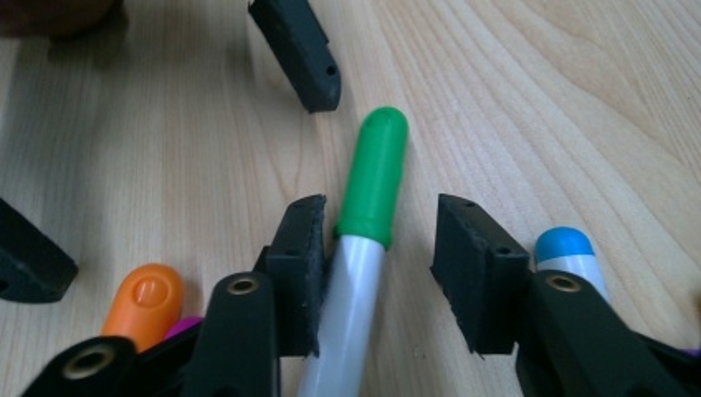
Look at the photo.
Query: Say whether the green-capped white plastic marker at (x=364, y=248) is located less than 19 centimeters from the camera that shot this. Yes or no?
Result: yes
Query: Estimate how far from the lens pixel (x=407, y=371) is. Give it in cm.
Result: 9.8 centimeters
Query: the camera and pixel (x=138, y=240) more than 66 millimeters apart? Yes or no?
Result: yes
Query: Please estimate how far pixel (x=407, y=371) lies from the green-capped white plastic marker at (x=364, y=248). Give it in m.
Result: 0.036 meters
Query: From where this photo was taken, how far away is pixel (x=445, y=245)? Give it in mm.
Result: 85 millimeters
